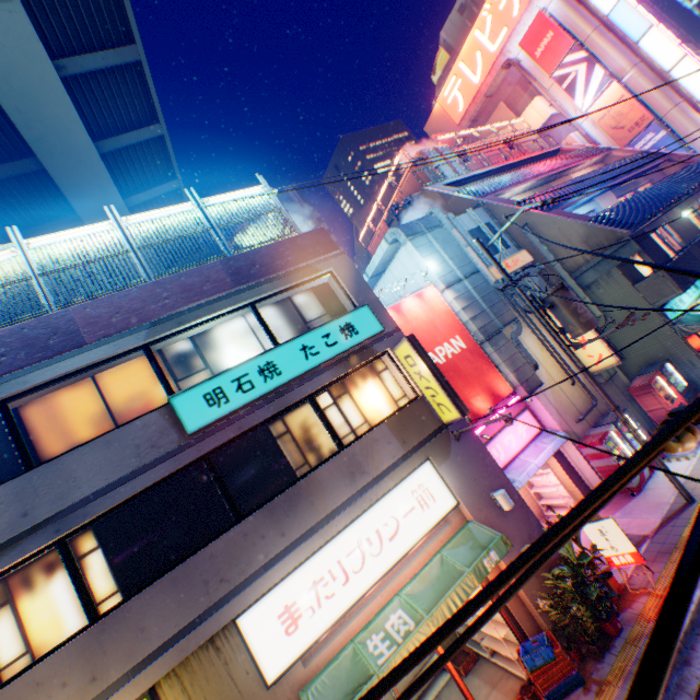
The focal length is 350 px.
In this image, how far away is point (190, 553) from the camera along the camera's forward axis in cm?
690

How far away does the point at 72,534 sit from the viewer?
21.3 feet

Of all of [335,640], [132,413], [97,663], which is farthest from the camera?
[132,413]

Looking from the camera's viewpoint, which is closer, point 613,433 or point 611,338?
point 613,433

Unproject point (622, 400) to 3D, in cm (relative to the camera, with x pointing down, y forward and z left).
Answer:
(213, 1462, -1140)

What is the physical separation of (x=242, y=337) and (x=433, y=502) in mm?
6581

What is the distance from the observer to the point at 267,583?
698 centimetres

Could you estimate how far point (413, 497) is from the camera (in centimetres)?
866

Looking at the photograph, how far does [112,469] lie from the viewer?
6.98m

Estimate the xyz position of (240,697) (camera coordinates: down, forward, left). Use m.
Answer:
(6.35, 6.40, 2.01)

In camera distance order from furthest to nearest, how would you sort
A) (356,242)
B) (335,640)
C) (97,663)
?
(356,242), (335,640), (97,663)

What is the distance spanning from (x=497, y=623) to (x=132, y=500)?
9.18m

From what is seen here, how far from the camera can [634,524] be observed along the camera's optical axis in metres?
10.6

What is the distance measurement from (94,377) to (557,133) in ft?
136

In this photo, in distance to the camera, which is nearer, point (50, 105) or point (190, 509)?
point (190, 509)

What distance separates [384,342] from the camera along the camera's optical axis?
10.1 metres

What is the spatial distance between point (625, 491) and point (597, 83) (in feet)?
109

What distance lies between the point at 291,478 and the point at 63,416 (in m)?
5.18

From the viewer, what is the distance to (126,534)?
7164 mm

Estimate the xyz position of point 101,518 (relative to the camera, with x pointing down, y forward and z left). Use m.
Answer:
(3.26, 6.76, 4.81)

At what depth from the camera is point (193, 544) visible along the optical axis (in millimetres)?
7422

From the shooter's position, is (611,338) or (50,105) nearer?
(50,105)

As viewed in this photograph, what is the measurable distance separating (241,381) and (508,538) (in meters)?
7.72
